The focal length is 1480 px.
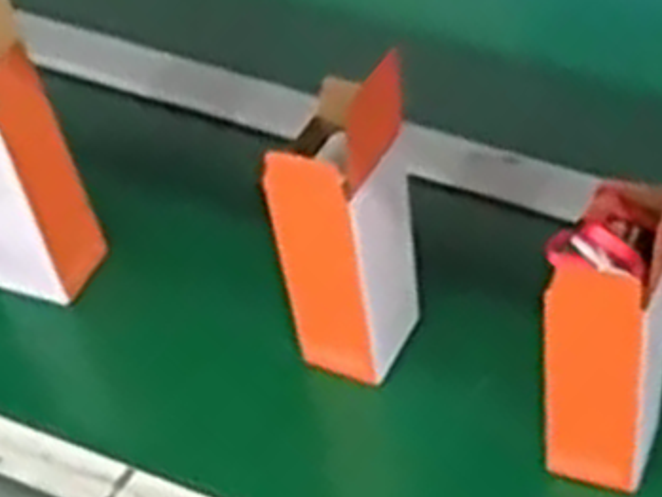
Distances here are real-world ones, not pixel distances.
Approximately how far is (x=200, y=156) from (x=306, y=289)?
0.24 m

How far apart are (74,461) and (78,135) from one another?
0.957 feet

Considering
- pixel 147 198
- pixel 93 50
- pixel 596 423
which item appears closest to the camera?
pixel 596 423

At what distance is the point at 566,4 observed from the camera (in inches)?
50.35

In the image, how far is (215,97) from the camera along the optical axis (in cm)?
118.2

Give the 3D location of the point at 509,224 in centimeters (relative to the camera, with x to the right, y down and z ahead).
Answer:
(11.8, -1.6, 98.0)

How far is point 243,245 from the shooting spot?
42.16 inches

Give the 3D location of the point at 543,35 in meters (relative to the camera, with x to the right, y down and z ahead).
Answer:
(0.186, -0.186, 1.293)

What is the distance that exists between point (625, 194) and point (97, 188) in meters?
0.46

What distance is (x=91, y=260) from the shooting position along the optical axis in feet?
3.48

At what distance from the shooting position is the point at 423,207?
3.261ft

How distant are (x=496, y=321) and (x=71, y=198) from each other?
11.69 inches

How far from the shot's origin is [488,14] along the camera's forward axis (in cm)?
130.6

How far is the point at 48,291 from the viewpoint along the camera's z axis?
105.9 cm

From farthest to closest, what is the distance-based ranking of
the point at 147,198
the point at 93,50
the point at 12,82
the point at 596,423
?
the point at 93,50 > the point at 147,198 > the point at 12,82 > the point at 596,423

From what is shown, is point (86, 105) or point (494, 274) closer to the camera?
point (494, 274)

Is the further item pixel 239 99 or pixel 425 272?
pixel 239 99

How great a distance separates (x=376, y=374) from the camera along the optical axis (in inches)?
38.56

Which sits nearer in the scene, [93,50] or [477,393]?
[477,393]

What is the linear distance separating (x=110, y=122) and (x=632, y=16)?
442 mm

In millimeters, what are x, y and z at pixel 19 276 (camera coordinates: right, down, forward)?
(-215, 20, 1049)

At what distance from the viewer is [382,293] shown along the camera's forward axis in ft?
3.19

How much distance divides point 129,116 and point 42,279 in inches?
7.28
